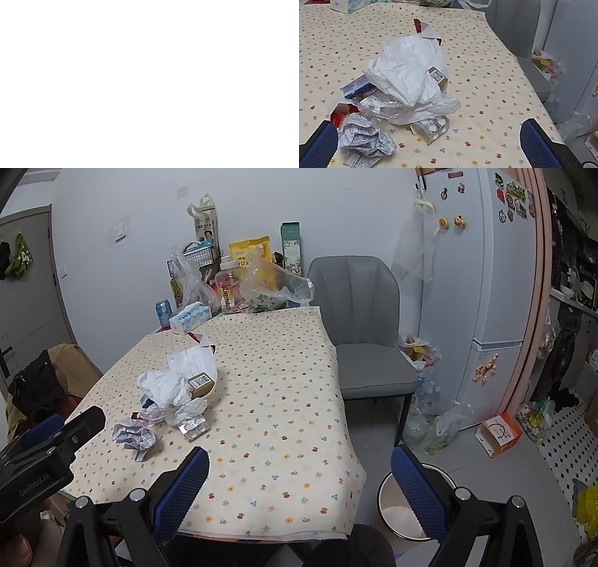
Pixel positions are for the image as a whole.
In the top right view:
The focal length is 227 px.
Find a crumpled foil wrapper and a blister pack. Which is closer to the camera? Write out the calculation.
Crumpled foil wrapper: pixel (365, 146), depth ≈ 22.4 cm
Blister pack: pixel (433, 128), depth ≈ 28.6 cm
Comparison: 22.4 < 28.6
Closer: crumpled foil wrapper
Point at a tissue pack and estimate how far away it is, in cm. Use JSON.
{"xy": [352, 1], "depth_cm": 66.9}
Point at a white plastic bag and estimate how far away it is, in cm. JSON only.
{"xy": [409, 69], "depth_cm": 29.4}
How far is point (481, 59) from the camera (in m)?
0.507
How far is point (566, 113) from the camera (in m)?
1.179
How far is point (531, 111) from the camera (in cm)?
36.1
